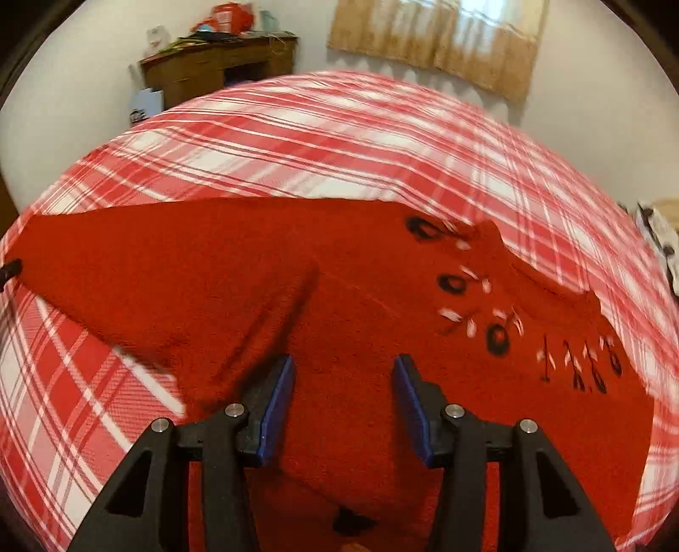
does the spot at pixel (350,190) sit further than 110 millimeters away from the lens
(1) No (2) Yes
(2)
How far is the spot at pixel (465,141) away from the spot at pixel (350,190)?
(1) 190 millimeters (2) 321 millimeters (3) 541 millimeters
(2)
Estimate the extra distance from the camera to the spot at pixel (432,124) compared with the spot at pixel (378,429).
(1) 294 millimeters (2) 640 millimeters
(1)
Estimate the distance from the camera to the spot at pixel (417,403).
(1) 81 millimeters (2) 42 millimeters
(1)
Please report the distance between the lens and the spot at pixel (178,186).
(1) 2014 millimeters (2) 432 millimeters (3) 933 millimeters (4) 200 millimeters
(4)
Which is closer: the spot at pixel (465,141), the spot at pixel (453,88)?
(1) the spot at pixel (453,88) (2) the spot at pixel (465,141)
(2)
